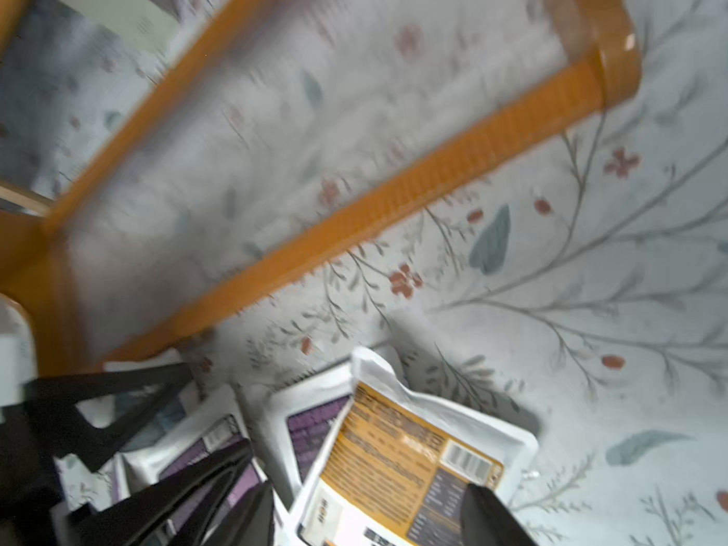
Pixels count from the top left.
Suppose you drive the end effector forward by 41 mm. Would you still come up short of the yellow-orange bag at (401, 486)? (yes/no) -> Yes
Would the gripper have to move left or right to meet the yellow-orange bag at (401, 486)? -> Right
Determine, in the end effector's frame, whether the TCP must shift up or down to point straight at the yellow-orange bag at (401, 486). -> Down
